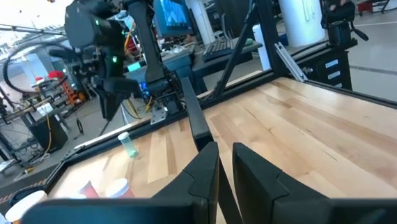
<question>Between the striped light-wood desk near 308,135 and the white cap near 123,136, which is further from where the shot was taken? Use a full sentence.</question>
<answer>Of the white cap near 123,136 and the striped light-wood desk near 308,135, the more remote from the camera is the white cap.</answer>
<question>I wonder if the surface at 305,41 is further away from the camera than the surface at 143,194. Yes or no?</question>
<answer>Yes</answer>
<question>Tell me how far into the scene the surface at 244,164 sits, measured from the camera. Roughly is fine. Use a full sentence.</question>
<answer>The surface at 244,164 appears at a camera distance of 3 inches.</answer>
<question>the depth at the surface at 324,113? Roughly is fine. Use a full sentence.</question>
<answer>The surface at 324,113 is at a depth of 17 inches.</answer>
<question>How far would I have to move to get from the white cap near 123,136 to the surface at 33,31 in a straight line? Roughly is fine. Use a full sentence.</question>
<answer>distance from the white cap near 123,136 to the surface at 33,31 is roughly 185 inches</answer>
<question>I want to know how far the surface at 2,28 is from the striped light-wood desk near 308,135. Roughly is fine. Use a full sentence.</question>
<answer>The 3D distance between the surface at 2,28 and the striped light-wood desk near 308,135 comes to 205 inches.</answer>
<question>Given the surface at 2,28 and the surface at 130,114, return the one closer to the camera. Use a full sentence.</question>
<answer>Of the two, the surface at 2,28 and the surface at 130,114, the one nearest the camera is the surface at 130,114.</answer>
